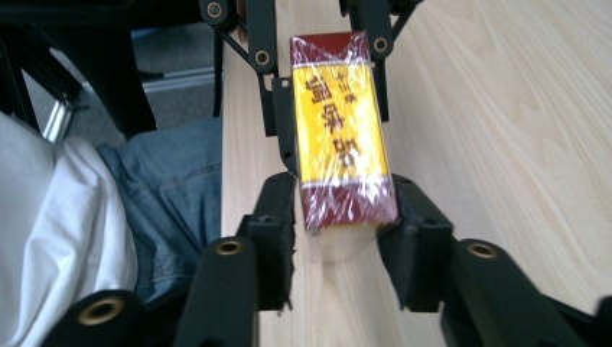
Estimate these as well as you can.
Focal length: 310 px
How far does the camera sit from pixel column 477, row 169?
22.5 cm from the camera.
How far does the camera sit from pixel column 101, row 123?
101.3 cm from the camera.
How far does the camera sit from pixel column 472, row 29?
30.0 cm from the camera.
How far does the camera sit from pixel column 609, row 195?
20.8 cm from the camera.
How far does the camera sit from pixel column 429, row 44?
29.5 cm from the camera.
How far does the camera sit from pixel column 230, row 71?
29.2 cm from the camera.
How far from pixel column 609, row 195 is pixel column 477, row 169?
The distance is about 8.3 cm.
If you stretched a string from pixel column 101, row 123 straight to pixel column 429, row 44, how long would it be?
~106.0 cm
